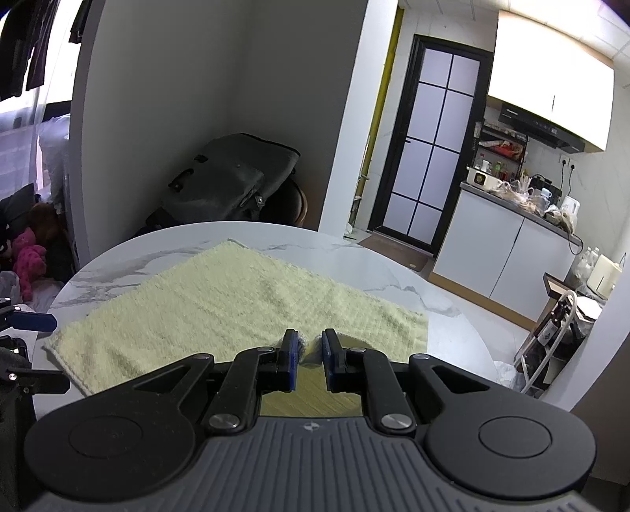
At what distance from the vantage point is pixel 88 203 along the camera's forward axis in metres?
0.695

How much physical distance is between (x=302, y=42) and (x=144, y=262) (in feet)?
2.896

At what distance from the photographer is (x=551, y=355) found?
87.0 centimetres

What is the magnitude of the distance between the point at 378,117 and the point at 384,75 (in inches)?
15.58

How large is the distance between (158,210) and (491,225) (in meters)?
1.898

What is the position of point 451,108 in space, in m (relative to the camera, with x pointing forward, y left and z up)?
(1.992, -1.164, 1.335)

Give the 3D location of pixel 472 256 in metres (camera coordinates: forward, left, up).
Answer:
(1.830, -1.119, 0.077)

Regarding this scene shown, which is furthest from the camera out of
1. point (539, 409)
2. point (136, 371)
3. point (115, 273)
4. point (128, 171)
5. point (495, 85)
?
point (495, 85)

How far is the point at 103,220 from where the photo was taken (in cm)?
76.4

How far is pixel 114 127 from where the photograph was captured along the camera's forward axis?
656 millimetres

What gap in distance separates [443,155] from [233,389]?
8.486ft

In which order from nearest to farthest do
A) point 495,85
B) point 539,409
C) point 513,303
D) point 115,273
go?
point 539,409 < point 115,273 < point 495,85 < point 513,303

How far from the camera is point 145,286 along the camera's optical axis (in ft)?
1.048

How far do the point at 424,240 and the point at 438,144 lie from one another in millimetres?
884

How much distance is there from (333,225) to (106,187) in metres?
0.823

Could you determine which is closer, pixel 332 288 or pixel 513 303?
pixel 332 288

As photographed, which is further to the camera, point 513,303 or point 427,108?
point 427,108

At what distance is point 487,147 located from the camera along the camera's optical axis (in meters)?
1.849

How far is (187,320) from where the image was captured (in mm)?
290

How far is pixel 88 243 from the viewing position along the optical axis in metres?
0.744

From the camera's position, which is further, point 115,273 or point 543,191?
point 543,191

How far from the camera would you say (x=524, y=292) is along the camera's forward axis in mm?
1667

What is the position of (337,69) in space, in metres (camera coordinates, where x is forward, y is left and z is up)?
(0.765, -0.080, 0.620)
